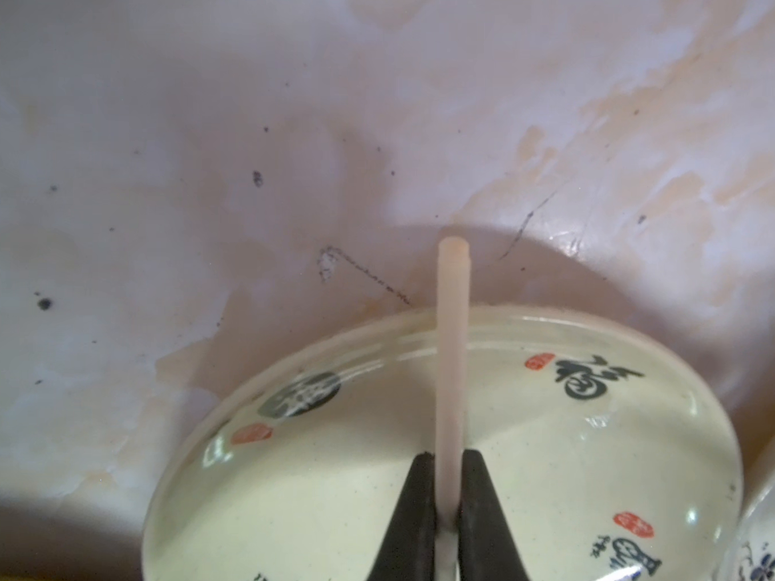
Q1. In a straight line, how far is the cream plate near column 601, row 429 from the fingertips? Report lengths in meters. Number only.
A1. 0.05

